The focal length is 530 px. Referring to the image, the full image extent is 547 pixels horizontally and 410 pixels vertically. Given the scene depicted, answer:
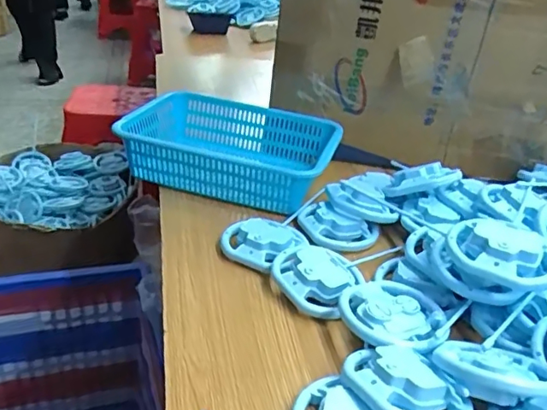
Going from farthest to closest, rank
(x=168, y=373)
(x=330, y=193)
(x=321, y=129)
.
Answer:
(x=321, y=129)
(x=330, y=193)
(x=168, y=373)

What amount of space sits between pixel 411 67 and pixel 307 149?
0.206 metres

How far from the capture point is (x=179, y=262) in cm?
61.3

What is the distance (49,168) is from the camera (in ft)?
5.142

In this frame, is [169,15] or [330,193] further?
[169,15]

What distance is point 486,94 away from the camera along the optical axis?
819mm

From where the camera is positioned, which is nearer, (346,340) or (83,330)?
(346,340)

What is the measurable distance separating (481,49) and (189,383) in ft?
2.081

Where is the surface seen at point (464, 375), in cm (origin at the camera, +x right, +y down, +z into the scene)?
(15.1, 13.4, 41.9)

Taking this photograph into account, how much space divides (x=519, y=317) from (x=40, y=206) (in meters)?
1.251

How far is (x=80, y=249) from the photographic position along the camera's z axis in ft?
4.287

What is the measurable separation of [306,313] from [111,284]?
0.691 meters

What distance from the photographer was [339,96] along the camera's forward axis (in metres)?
0.856

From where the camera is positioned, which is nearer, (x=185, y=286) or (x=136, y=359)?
(x=185, y=286)

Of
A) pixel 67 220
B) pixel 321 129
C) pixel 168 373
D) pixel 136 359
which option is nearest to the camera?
pixel 168 373

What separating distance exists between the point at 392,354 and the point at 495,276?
0.127m

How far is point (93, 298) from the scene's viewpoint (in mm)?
1127

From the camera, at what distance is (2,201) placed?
140.8cm

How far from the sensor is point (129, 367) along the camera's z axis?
4.105ft

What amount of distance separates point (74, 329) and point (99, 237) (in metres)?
0.247

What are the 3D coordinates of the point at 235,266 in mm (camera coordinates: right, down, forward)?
(-44, 71, 611)

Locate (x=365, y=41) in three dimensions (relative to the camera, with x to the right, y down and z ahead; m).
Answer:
(0.139, -0.248, 0.806)

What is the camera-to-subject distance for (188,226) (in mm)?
691
